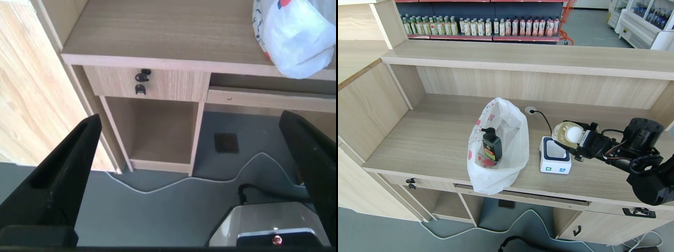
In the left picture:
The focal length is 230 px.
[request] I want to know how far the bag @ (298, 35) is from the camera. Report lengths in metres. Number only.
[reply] 0.382
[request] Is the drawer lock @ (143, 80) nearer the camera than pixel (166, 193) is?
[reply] yes
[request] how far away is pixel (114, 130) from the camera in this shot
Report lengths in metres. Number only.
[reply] 0.781
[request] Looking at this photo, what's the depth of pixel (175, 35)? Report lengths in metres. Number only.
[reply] 0.518
